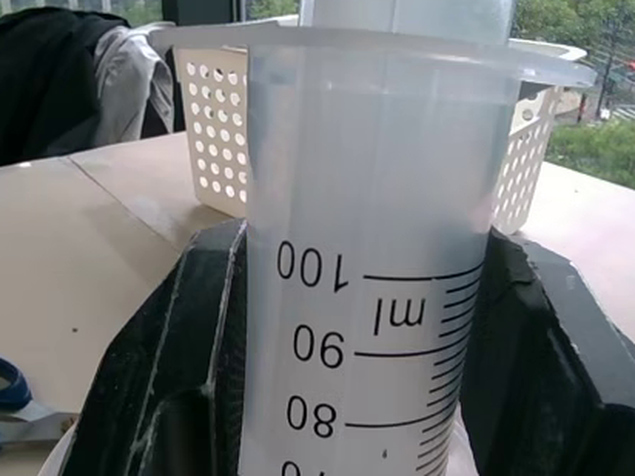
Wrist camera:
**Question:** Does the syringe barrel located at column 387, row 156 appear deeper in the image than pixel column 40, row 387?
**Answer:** no

